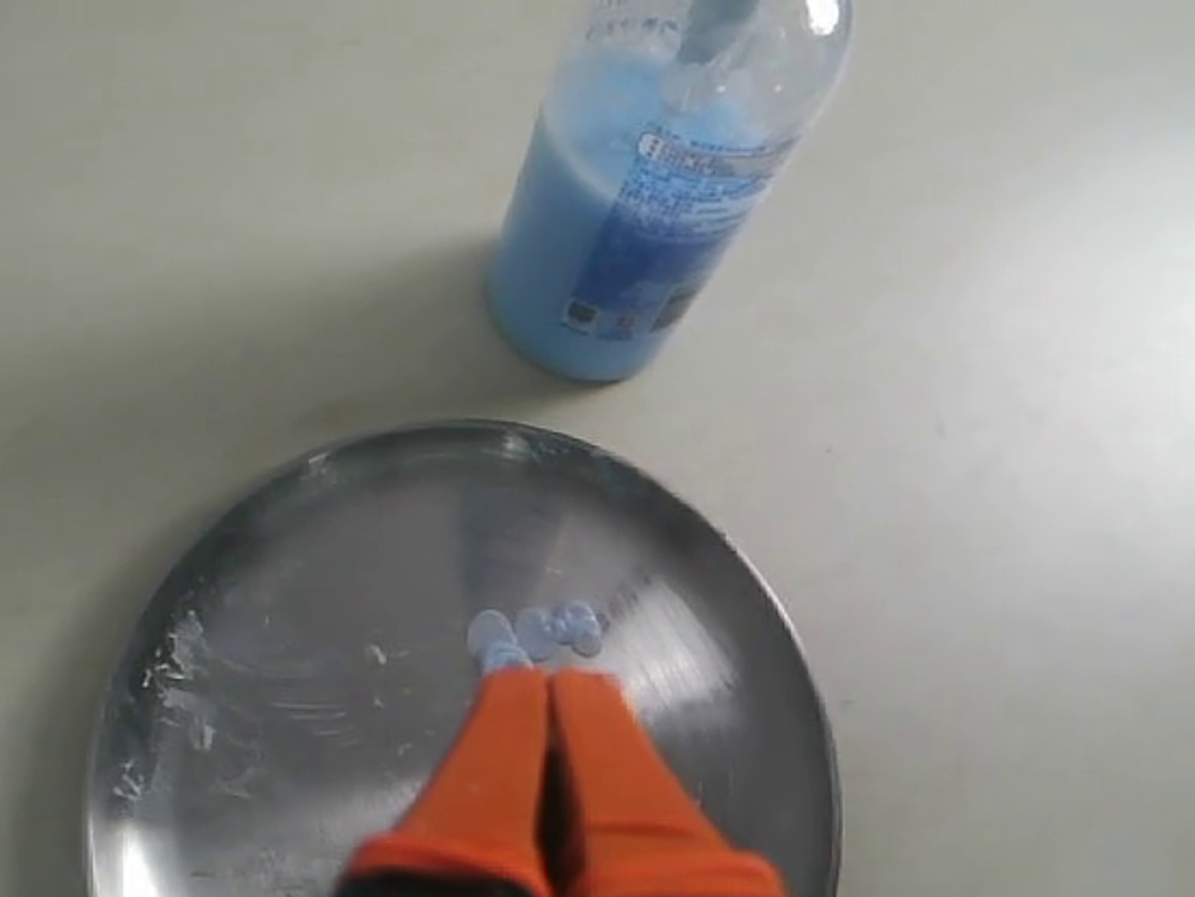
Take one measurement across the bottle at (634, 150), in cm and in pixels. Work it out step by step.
Actual size ~ 8.0 cm
Opposite edges: (543, 101), (751, 213)
Size in pixels = sqrt((751 - 543)**2 + (213 - 101)**2) = 236 px
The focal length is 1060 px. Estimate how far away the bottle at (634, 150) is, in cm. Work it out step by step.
Distance = focal length * actual size / size in pixels = 1060 * 8.0 / 236 = 35.9 cm
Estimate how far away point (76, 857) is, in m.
0.339
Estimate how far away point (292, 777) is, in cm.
36.0
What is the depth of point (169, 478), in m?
0.397
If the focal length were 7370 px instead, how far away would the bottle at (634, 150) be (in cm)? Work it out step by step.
Distance = focal length * actual size / size in pixels = 7370 * 8.0 / 236 = 249.8 cm
